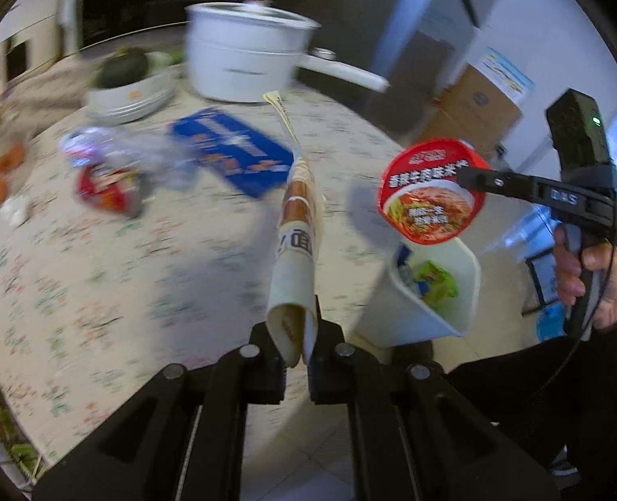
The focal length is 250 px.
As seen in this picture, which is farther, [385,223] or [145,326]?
[385,223]

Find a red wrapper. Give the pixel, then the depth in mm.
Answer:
(106, 189), 172 mm

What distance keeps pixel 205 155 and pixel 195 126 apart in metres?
0.06

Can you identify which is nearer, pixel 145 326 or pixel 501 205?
pixel 145 326

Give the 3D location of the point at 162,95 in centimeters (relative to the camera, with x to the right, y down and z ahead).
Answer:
(-22.0, -23.5, 26.9)

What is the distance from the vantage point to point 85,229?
0.591 feet

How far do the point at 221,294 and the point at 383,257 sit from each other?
0.19 m

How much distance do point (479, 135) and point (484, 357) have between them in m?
0.91

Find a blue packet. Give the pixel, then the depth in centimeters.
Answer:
(234, 153), 26.4 centimeters

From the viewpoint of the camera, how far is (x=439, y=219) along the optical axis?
225mm

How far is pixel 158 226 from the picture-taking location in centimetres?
21.8

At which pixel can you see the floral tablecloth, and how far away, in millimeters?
(106, 289), 168 millimeters

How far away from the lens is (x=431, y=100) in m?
0.92

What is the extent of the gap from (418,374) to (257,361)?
0.05 meters

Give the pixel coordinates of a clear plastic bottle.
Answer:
(122,153)

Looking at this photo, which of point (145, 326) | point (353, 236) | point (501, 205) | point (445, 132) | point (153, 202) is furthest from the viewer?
point (501, 205)

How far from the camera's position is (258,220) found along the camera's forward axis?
26.3cm

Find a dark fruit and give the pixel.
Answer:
(123, 68)

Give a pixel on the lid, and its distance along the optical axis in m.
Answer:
(432, 191), 0.225 m

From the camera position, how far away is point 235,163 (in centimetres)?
25.8

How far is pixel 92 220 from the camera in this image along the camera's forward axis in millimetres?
188

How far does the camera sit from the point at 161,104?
0.28 meters

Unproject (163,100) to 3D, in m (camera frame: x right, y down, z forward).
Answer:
(-0.224, -0.233, 0.281)
